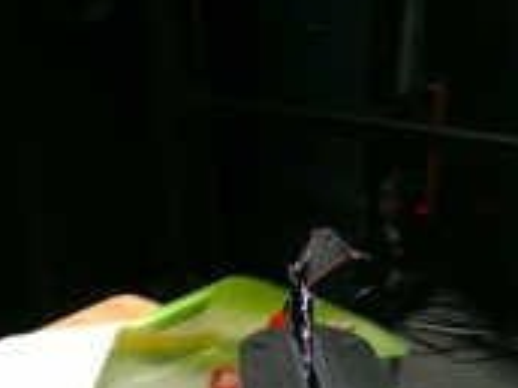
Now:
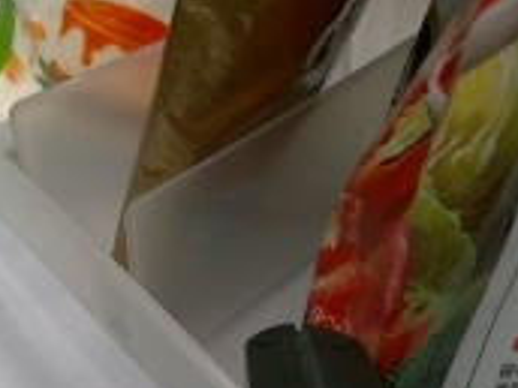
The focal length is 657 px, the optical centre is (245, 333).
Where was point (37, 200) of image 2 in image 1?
out of view
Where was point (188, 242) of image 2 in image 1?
out of view
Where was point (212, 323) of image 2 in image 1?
out of view
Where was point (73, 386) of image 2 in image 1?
out of view
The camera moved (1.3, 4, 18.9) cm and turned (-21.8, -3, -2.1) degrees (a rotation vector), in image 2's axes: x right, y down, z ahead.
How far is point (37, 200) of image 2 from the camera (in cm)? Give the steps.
Same point in image 1: out of view, so can't triangulate
Estimated depth: about 16.2 cm
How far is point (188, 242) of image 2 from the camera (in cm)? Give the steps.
Same point in image 1: out of view, so can't triangulate
Estimated depth: about 16.3 cm
